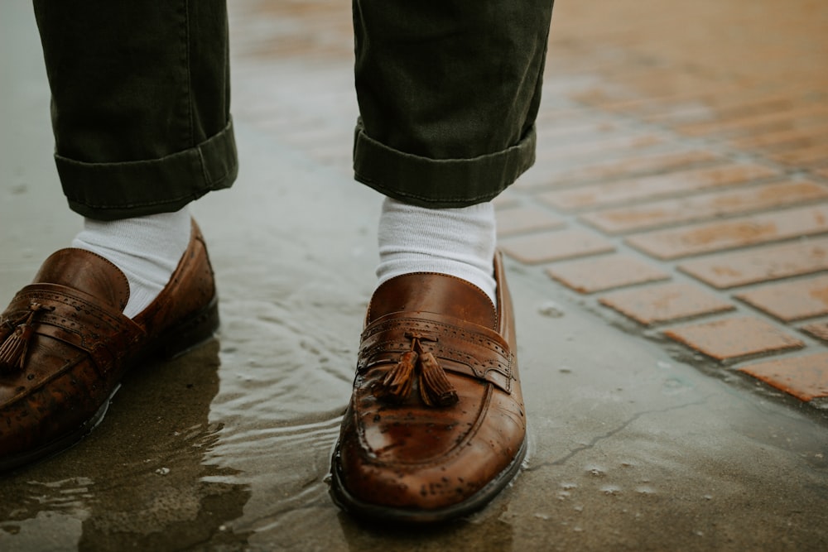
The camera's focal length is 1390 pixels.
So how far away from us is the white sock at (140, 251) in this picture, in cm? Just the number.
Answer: 94.8
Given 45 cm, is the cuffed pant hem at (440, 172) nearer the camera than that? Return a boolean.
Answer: false
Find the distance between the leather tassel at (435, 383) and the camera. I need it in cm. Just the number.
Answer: 82.7
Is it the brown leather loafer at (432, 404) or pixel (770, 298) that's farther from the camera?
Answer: pixel (770, 298)
